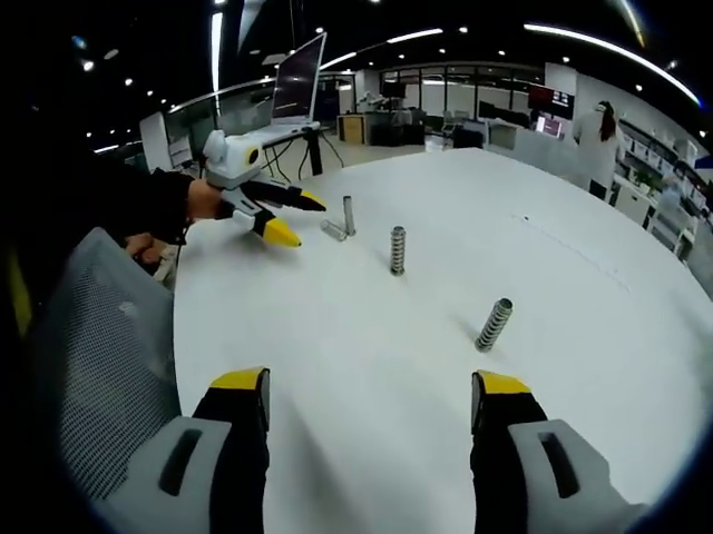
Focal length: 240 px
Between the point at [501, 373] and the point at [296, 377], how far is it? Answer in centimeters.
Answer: 17.5
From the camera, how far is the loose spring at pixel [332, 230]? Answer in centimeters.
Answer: 34.7
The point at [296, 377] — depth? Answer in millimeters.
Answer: 178
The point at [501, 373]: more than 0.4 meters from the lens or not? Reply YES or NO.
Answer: NO
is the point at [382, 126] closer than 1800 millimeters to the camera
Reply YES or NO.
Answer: NO
